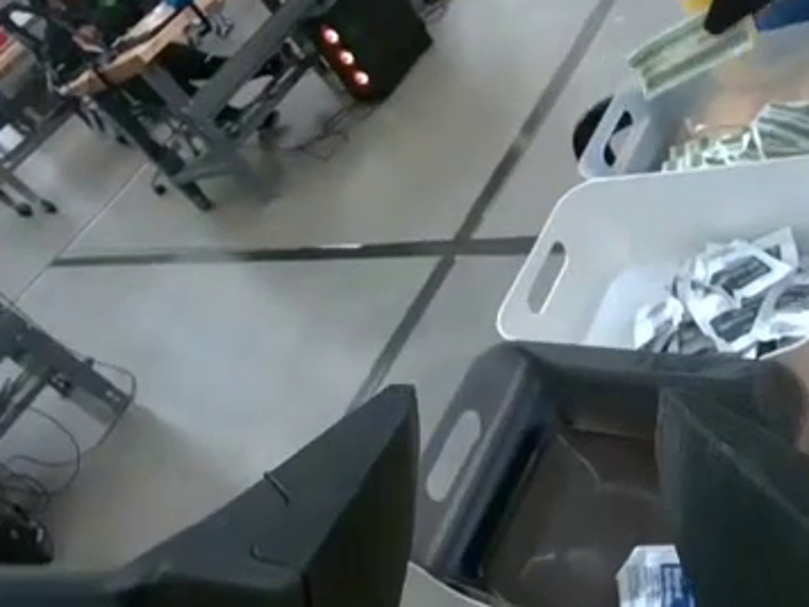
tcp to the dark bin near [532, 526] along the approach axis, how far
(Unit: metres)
Around 0.276 metres to go.

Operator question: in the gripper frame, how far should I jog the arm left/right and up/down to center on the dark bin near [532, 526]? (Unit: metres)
You'd move 0.018 metres to the right and 0.222 metres down.

